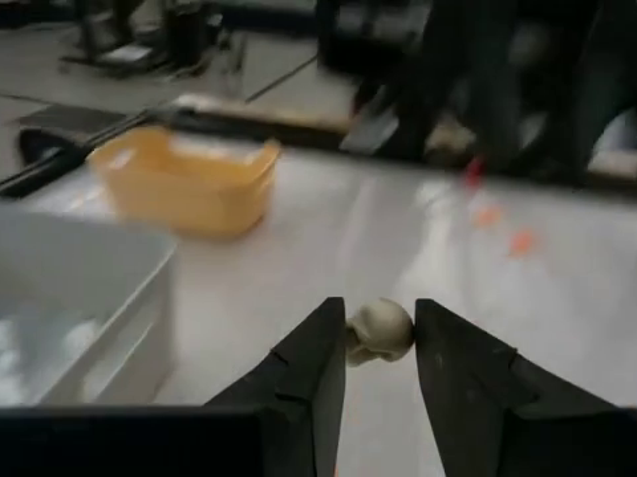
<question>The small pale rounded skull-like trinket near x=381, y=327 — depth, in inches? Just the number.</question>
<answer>4.0</answer>
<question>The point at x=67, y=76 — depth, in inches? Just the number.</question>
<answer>150.7</answer>
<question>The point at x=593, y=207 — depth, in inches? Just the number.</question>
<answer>19.7</answer>
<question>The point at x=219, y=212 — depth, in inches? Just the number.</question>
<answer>14.5</answer>
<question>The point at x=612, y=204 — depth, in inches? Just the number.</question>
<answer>20.1</answer>
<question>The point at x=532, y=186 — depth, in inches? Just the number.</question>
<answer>21.1</answer>
